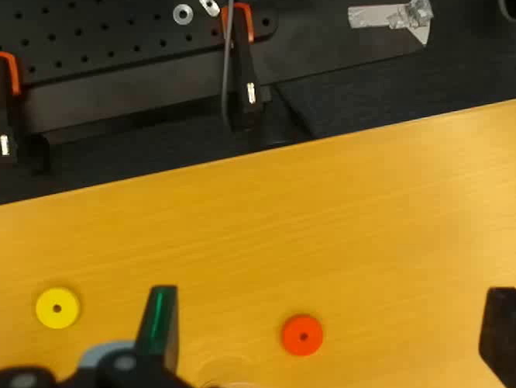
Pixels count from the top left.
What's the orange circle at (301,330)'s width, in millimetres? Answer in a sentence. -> The real width of the orange circle at (301,330) is roughly 36 mm.
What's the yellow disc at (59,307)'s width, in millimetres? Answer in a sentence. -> The real width of the yellow disc at (59,307) is roughly 38 mm.
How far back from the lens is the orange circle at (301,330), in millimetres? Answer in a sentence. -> Measured from the camera, the orange circle at (301,330) is 511 mm away.
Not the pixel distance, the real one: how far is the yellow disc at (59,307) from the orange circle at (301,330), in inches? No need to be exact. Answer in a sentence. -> As the crow flies, the yellow disc at (59,307) to the orange circle at (301,330) is 8 in.
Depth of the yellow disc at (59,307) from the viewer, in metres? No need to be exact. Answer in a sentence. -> The range from the camera to the yellow disc at (59,307) is 0.50 m.
